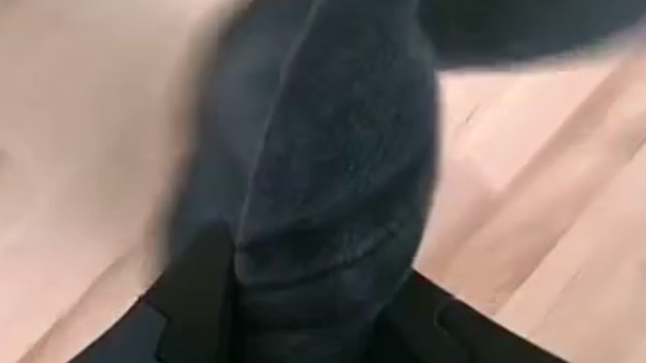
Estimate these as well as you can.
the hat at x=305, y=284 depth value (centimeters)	8.3
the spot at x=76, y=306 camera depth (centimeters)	28.4
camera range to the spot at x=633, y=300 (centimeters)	42.3
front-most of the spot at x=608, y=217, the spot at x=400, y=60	spot at x=400, y=60
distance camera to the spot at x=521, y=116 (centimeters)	36.4
